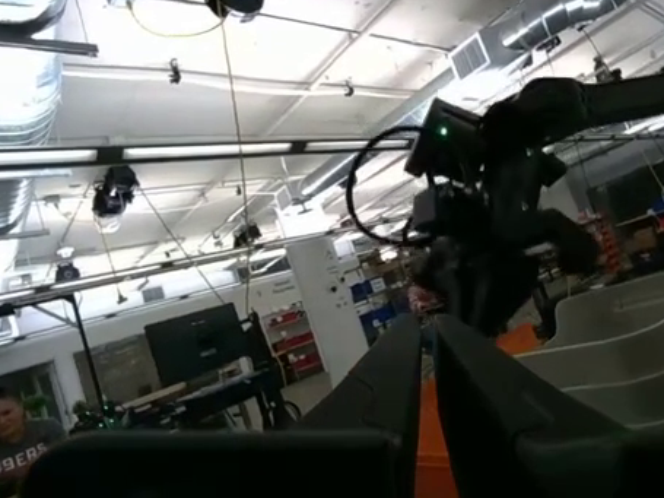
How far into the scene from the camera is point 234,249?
489.4cm

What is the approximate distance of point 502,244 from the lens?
15.40 inches

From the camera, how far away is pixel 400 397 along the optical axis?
65mm

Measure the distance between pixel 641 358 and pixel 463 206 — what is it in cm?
19.5

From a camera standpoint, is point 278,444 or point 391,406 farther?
point 391,406

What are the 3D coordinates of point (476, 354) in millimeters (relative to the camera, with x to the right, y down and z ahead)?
(25, 18, 80)

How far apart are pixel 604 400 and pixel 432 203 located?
22.1 centimetres

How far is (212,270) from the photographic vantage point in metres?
4.885

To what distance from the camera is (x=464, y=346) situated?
0.083m

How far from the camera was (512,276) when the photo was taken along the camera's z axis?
15.26 inches

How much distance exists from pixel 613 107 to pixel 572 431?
1.642 feet

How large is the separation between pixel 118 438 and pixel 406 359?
50mm

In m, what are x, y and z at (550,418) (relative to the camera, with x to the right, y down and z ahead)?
(0.028, 0.022, 0.057)

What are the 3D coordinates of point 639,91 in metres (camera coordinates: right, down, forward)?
(0.317, -0.163, 0.453)

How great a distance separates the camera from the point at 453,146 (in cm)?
44.5

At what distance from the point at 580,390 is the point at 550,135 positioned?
28.3cm

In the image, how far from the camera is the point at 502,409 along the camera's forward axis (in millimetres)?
61

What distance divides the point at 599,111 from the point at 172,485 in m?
0.520

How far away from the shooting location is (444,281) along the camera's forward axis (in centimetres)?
43.0
